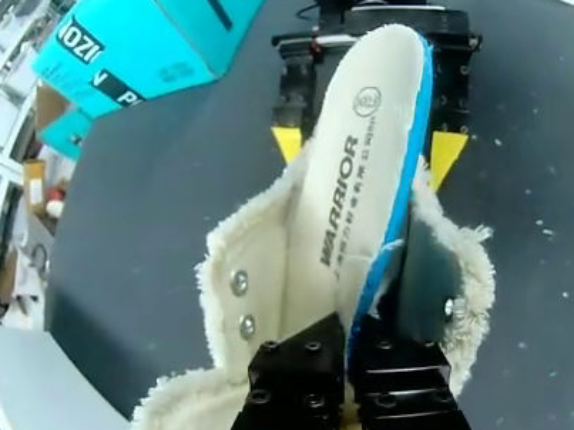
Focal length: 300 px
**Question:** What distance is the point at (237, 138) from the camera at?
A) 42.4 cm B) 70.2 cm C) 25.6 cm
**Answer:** C) 25.6 cm

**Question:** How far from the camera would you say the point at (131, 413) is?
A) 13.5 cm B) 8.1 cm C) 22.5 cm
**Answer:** C) 22.5 cm

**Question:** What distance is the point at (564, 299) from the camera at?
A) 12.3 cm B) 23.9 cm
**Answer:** A) 12.3 cm

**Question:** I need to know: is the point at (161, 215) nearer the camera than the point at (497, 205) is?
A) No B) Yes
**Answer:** A) No

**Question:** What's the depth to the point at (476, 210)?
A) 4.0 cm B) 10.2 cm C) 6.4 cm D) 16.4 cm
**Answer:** D) 16.4 cm

